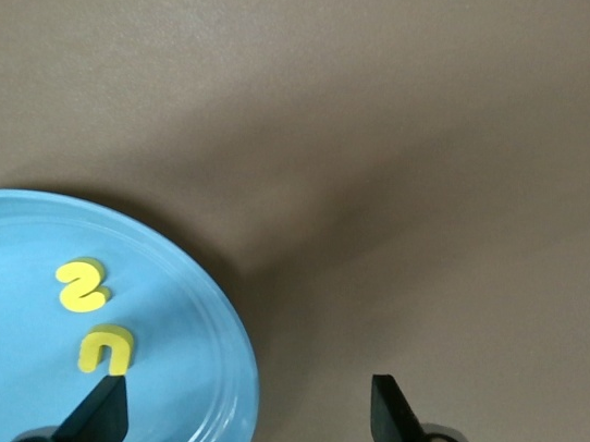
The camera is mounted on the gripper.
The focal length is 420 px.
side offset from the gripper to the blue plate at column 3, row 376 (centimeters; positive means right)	-12.5
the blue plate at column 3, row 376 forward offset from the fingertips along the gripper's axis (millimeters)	41
